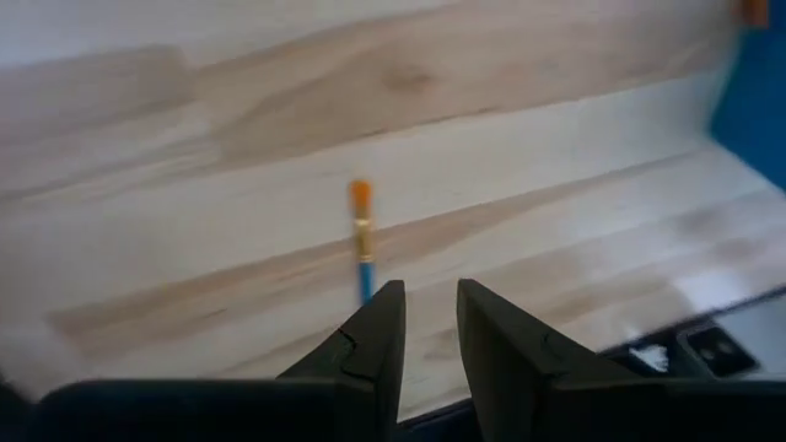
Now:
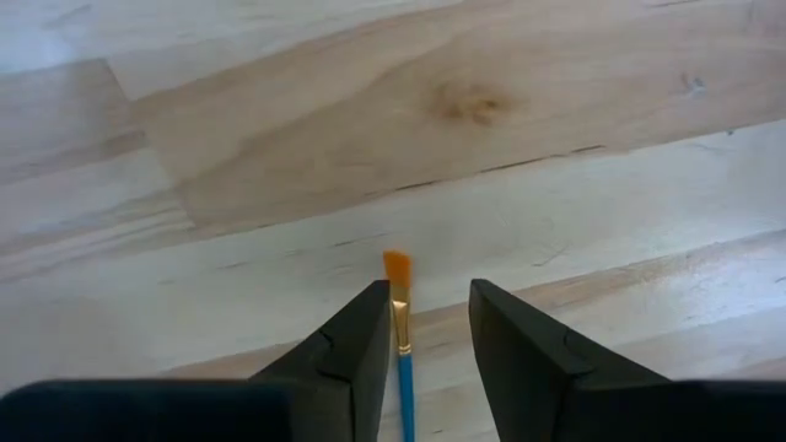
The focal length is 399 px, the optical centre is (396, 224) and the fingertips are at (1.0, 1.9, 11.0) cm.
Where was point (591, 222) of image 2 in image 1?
[492, 162]
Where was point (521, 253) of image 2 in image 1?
[446, 184]
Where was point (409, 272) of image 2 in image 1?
[370, 196]
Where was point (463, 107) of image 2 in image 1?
[406, 79]
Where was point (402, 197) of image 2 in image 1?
[366, 140]
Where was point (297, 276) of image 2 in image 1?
[291, 201]
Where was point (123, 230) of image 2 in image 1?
[170, 163]
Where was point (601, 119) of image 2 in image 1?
[491, 90]
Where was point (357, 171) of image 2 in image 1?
[337, 122]
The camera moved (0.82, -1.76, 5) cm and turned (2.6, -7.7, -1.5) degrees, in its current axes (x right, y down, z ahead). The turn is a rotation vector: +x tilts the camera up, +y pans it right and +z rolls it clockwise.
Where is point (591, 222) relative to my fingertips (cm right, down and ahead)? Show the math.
Same point in image 1: (492, 162)
Lens distortion: small
Without the rotation = (492, 162) rotated by (-2.6, 7.7, 1.5) degrees = (552, 182)
Parallax in y = 182 − 222 = -40 px
Pixels from centre = 182 − 224 = -42 px
Depth = (focal length × move down − pixels from centre × move ahead) / parallax = (399 × (-1.76) − (-42) × 5) / (-40) = (-702.24 − (-210)) / (-40) = -492.24 / (-40) = 12.3 cm
Right of the camera = (x − centre x) × depth / focal length = (591 − 396) × 12.3 / 399 = 6.0 cm
Down from the camera = (y − centre y) × depth / focal length = (222 − 224) × 12.3 / 399 = -0.1 cm
Offset = (right, down, depth) − fingertips = (6.0, -0.1, 12.3) − (1.0, 1.9, 11.0) = (5.0, -2.0, 1.3) cm
Would the fingertips close on that exact spot? no
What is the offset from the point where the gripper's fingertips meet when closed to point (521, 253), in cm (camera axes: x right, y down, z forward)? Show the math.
Same point in image 1: (446, 184)
Lens distortion: small
Without the rotation = (446, 184) rotated by (-2.6, 7.7, 1.5) degrees = (502, 203)
Parallax in y = 203 − 253 = -50 px
Pixels from centre = 203 − 224 = -21 px
Depth = (focal length × move down − pixels from centre × move ahead) / parallax = (399 × (-1.76) − (-21) × 5) / (-50) = (-702.24 − (-105)) / (-50) = -597.24 / (-50) = 11.9 cm
Right of the camera = (x − centre x) × depth / focal length = (521 − 396) × 11.9 / 399 = 3.7 cm
Down from the camera = (y − centre y) × depth / focal length = (253 − 224) × 11.9 / 399 = 0.9 cm
Offset = (right, down, depth) − fingertips = (3.7, 0.9, 11.9) − (1.0, 1.9, 11.0) = (2.7, -1.0, 0.9) cm
Would the fingertips close on that exact spot? maybe
